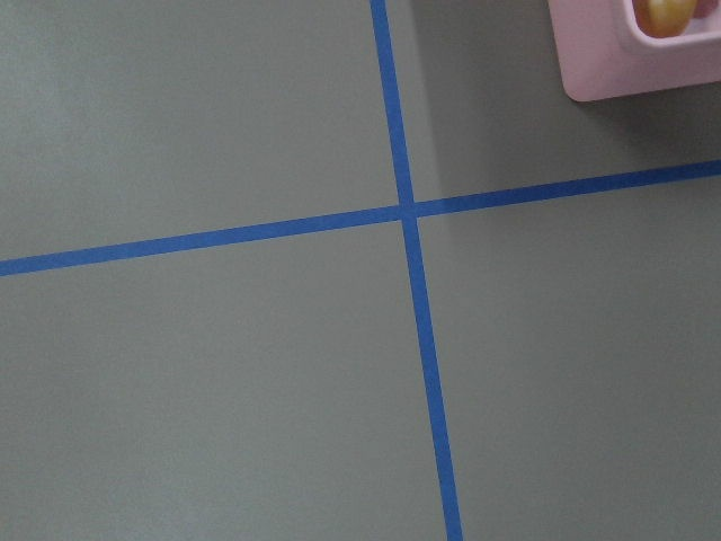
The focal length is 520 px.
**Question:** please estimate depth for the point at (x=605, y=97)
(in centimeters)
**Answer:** Roughly 33.1 cm from the viewpoint.

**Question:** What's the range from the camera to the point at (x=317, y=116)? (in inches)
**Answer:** It's roughly 13.6 in from the lens.

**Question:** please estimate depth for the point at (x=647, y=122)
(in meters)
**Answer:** Around 0.342 m.

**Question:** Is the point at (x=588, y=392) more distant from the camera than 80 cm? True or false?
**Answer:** False.

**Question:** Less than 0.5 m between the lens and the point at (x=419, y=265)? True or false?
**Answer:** True.

